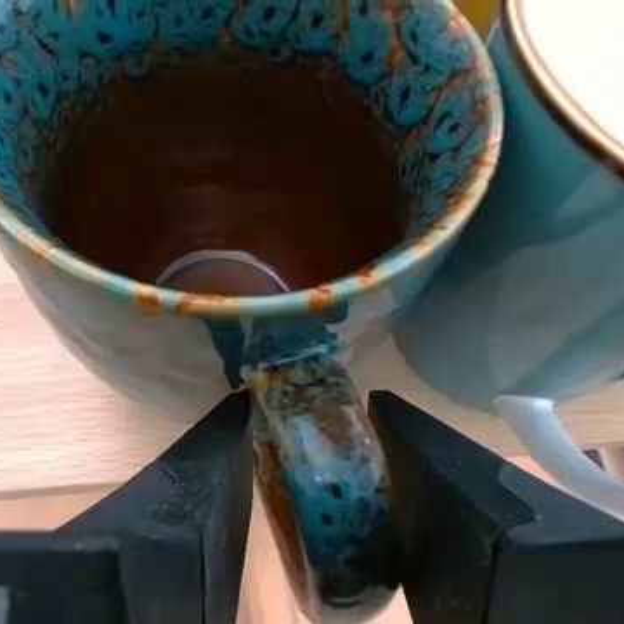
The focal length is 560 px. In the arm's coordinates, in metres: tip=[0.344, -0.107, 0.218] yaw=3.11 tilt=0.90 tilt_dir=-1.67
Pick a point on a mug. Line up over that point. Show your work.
Mug: at (616, 274)
Where the gripper would land: (316, 410)
Error right in the image ~ 0.053 m
Error up in the image ~ 0.019 m
Image right, in the arm's axes = (cos(yaw), sin(yaw)) = (cos(3.11), sin(3.11)) = (-1.000, 0.032)
Image up, in the arm's axes = (-sin(yaw), cos(yaw)) = (-0.032, -1.000)
Move = error right * image right + error up * image up = 0.053 * (-1.000, 0.032) + 0.019 * (-0.032, -1.000) = (-0.054, -0.017) m
Target = tip + move = (0.344, -0.107) + (-0.054, -0.017) = (0.290, -0.124) m
Length of the move = sqrt((-0.054)**2 + (-0.017)**2) = 0.057 m
Lined up before moving (within 0.02 m)? 0.057 >= 0.02, so no
